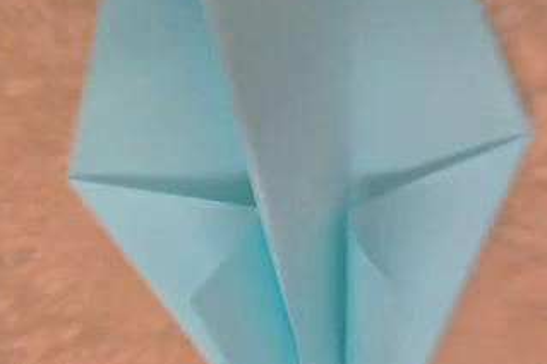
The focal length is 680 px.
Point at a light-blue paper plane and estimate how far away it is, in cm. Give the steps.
Location: (302, 134)
Edge pixels: (79, 120), (502, 197)
Size in the image = sqrt((502 - 79)**2 + (197 - 120)**2) = 430 px
Physical size ~ 12.5 cm
Depth = focal length * physical size / size in the image = 680 * 12.5 / 430 = 19.8 cm
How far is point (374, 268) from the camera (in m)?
0.190
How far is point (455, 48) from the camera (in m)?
0.192
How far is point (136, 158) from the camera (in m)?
0.196
